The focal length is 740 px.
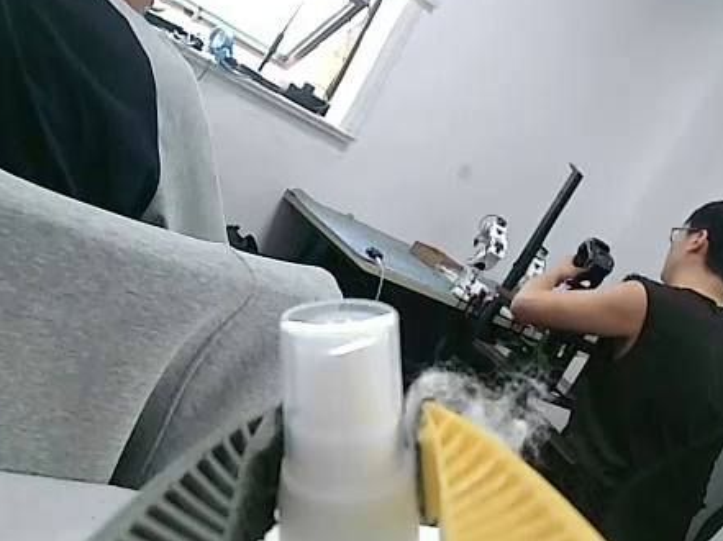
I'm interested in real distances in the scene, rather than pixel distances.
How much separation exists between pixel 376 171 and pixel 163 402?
2.372m

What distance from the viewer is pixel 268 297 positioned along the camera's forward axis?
53.0 centimetres

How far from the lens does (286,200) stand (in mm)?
2741

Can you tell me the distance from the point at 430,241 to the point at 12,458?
2.669 m

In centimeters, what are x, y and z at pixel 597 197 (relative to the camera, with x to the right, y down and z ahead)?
(104.5, -32.3, 326.8)

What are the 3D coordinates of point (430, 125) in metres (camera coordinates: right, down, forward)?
(0.266, -0.559, 2.849)

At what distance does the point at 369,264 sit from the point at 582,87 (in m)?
1.392

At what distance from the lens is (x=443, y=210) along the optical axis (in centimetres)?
304.9

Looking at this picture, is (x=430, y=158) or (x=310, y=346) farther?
(x=430, y=158)

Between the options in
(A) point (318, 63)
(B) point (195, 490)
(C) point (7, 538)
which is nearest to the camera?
(B) point (195, 490)

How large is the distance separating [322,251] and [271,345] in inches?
84.16

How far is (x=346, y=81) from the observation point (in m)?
2.654

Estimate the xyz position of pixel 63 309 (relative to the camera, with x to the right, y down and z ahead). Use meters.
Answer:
(-0.185, 0.024, 0.463)

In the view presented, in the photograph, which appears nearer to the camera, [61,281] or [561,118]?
[61,281]

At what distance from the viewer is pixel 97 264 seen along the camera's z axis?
1.515 feet

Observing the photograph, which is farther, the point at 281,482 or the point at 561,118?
the point at 561,118

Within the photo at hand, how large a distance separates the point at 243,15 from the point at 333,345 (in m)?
2.498

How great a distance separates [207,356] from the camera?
1.745 feet

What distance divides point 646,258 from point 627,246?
123mm

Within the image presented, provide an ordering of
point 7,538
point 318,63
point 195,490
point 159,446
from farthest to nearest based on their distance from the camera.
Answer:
point 318,63
point 159,446
point 7,538
point 195,490

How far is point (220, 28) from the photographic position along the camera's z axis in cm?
239.7

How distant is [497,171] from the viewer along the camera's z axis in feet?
10.059

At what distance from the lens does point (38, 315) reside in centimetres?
45.8
